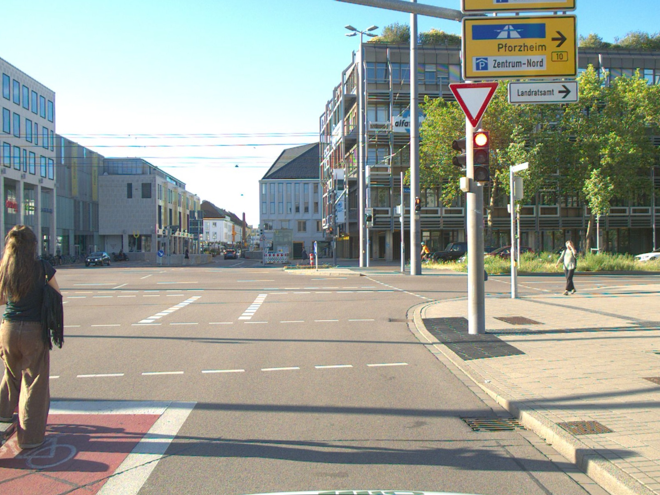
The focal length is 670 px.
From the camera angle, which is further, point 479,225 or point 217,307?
point 479,225

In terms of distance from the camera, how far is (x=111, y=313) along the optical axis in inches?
579

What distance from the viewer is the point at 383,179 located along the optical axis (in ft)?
219

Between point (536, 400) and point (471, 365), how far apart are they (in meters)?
2.02

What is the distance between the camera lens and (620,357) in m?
8.45

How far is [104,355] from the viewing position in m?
8.86

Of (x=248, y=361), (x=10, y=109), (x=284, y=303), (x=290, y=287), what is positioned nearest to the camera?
(x=248, y=361)

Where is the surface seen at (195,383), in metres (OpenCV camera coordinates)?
(-1.47, 1.42, 7.33)

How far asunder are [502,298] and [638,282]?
9.43 metres

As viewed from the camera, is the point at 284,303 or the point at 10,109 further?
the point at 10,109

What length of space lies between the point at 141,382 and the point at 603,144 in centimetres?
5464

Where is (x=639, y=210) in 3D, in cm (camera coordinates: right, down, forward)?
(3266, -373, 6998)

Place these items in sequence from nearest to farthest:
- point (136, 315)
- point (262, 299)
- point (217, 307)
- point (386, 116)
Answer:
point (136, 315) < point (217, 307) < point (262, 299) < point (386, 116)

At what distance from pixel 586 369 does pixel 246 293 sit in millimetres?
13848

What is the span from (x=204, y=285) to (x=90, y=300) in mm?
6264

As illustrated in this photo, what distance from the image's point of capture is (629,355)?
855 centimetres

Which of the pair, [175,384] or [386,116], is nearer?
[175,384]

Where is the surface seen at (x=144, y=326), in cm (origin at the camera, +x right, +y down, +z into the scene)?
(-343, 138, 1234)

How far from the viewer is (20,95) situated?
7581 centimetres

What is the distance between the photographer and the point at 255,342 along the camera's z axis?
10345 millimetres

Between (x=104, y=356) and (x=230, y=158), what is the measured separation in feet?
84.6

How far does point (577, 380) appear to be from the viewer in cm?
722

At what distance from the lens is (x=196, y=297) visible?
749 inches
